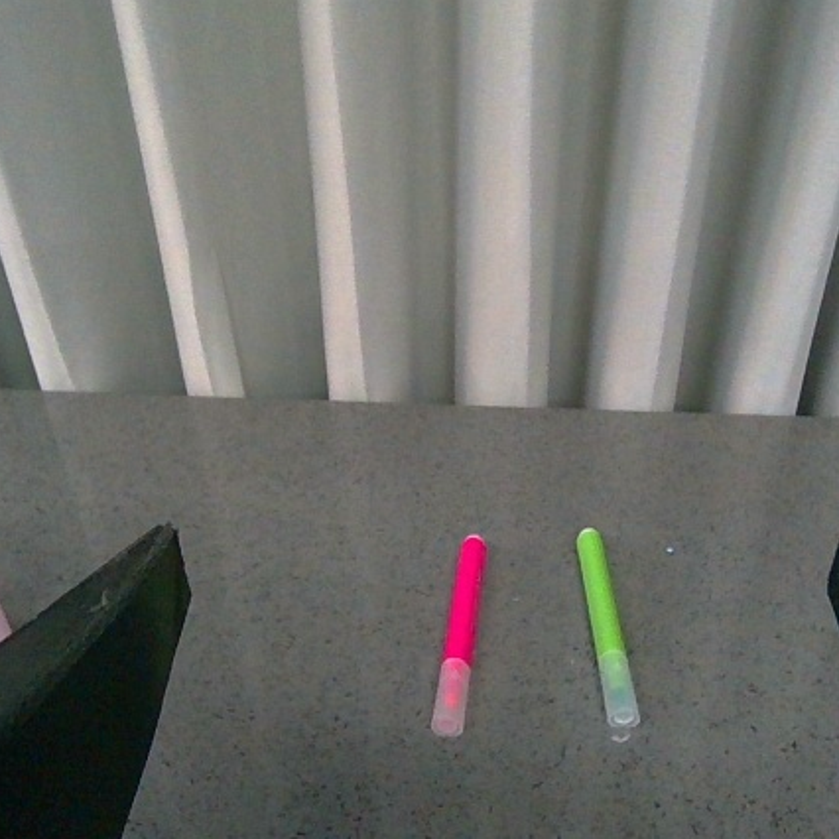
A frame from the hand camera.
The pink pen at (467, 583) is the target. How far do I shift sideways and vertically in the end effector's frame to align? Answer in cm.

1.1 cm right, 25.9 cm down

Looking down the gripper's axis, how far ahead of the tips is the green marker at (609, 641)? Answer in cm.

21.2 cm

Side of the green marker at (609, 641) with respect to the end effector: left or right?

Right

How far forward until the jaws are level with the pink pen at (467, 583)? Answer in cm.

25.5 cm

